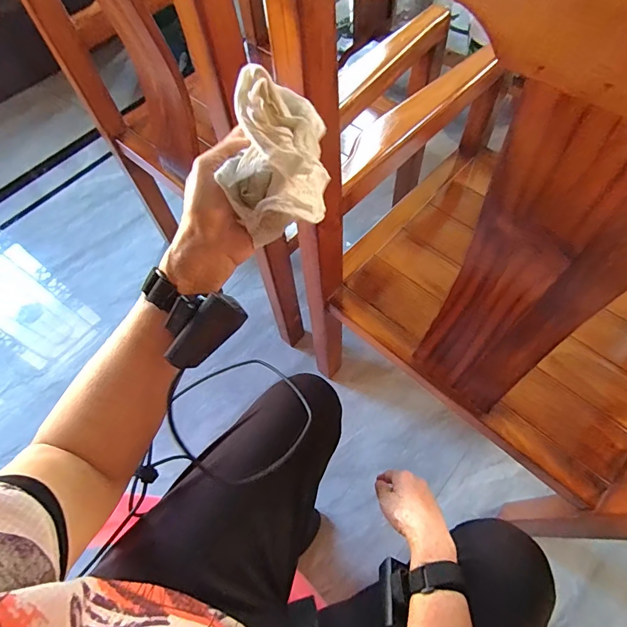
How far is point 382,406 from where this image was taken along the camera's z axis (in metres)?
1.045

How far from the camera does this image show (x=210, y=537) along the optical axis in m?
0.470

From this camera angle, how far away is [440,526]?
46.7cm

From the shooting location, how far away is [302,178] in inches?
13.79

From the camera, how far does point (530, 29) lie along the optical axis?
21.6cm

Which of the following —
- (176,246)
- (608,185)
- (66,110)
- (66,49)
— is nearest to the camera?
(608,185)

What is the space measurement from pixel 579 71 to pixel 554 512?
671 millimetres

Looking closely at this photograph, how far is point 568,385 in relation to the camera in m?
0.641

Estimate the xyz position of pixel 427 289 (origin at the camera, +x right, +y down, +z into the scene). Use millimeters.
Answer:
(207, -43, 732)

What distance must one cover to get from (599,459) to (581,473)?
0.111 feet

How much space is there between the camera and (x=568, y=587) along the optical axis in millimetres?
818

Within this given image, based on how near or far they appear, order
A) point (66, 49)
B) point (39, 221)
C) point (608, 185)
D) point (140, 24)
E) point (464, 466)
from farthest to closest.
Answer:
point (39, 221) > point (464, 466) > point (66, 49) > point (140, 24) > point (608, 185)

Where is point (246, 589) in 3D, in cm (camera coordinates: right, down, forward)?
(-7.5, 31.2, 45.7)

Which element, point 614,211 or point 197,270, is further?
point 197,270

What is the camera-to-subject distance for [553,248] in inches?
13.85

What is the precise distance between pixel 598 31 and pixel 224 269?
0.295 metres

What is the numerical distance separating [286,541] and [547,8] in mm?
538

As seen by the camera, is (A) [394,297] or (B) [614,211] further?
(A) [394,297]

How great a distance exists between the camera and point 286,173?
32.5cm

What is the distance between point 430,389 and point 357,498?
42.1cm

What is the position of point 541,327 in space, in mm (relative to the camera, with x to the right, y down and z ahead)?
(256, 17, 449)

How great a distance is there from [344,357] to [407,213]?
44.5cm

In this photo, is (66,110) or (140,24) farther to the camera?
(66,110)
